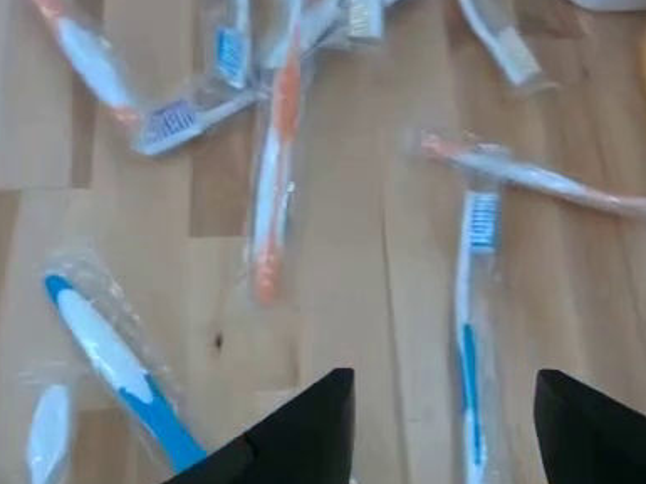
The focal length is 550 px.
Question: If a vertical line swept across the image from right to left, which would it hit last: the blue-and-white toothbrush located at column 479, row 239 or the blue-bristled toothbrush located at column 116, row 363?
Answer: the blue-bristled toothbrush

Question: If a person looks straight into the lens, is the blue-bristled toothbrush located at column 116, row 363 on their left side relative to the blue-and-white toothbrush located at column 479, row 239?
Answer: no

